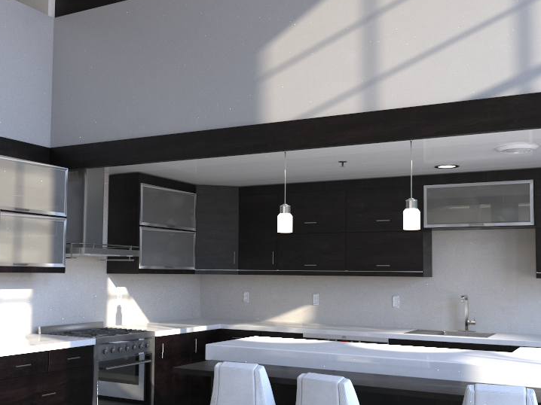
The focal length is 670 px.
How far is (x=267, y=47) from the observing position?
181 inches

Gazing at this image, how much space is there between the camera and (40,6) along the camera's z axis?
5625 millimetres

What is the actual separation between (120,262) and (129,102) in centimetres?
157

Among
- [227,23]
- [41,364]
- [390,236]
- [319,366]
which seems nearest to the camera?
[319,366]

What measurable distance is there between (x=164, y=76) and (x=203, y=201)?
2.02m

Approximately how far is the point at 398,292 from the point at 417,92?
2.76 m

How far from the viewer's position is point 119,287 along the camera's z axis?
617 cm

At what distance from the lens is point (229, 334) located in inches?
252

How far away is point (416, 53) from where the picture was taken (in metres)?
4.13

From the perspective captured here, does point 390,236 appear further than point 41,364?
Yes

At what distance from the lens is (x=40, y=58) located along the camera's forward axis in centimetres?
541

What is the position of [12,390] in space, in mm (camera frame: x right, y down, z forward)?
(-1656, 1206, 4177)

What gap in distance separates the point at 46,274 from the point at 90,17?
2109 mm

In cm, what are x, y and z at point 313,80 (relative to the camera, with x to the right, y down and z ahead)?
(28, -80, 443)

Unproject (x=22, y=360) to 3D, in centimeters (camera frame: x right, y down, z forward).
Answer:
(-162, 104, 427)

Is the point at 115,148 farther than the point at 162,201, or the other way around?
the point at 162,201

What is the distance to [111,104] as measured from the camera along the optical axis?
205 inches

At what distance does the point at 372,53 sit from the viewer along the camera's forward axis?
426 cm

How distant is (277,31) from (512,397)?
9.45 ft

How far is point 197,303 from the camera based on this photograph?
24.1 ft

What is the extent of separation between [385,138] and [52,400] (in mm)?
2828

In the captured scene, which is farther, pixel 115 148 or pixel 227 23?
pixel 115 148

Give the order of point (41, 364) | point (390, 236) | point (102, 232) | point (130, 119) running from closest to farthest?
point (41, 364), point (130, 119), point (102, 232), point (390, 236)
